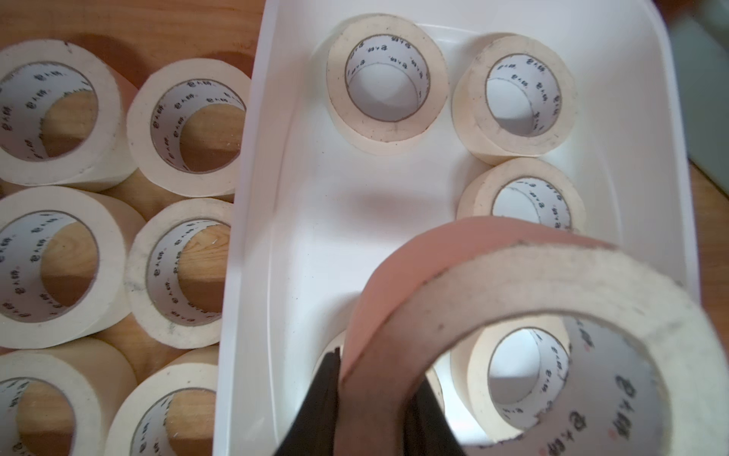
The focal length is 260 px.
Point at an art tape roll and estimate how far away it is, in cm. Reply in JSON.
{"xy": [92, 167], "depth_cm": 20.7}
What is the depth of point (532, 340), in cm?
26.2
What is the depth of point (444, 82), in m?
0.240
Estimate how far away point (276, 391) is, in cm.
21.8
